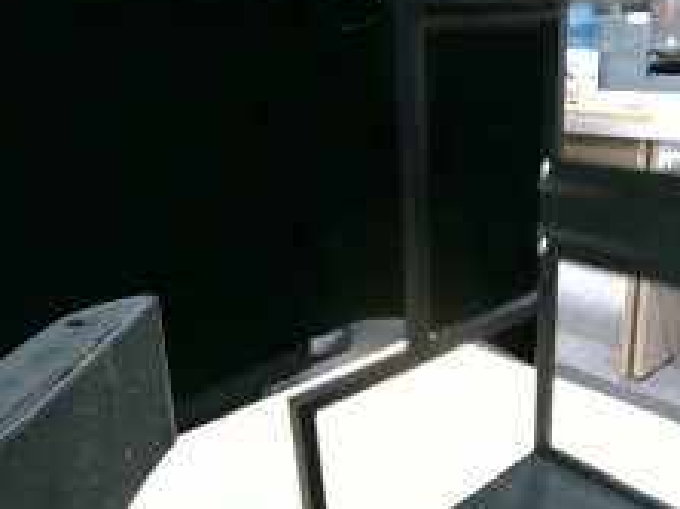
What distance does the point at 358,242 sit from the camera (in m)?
1.75

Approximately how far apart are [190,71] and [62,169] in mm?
308

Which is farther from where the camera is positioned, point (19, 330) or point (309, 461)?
point (19, 330)

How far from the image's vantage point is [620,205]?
0.34 m

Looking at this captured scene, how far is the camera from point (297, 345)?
1.69 metres

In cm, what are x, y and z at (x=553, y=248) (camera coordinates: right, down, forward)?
(13.1, -0.4, 39.4)

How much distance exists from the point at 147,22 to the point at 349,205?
0.64 m

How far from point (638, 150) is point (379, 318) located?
2.714 feet

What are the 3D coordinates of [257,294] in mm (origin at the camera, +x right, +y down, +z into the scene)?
(-185, 93, 1578)

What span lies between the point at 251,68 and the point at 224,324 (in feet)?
1.85

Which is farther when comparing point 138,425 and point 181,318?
point 181,318

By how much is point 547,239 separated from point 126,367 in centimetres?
34.5

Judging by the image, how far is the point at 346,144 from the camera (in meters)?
1.64

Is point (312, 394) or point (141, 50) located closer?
point (312, 394)

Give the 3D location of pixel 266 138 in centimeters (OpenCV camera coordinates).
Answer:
(-15.5, -25.4, 149.8)

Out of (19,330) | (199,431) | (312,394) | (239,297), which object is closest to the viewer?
(312,394)

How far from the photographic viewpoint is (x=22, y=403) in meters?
0.07

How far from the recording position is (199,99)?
1.38 metres

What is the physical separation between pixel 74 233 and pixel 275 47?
1.856 ft

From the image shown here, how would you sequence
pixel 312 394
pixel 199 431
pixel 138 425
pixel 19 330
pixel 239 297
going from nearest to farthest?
pixel 138 425 → pixel 312 394 → pixel 199 431 → pixel 19 330 → pixel 239 297

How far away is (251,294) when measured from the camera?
156.4 cm

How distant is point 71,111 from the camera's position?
4.039 ft

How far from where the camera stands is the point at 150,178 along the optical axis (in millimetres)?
1349
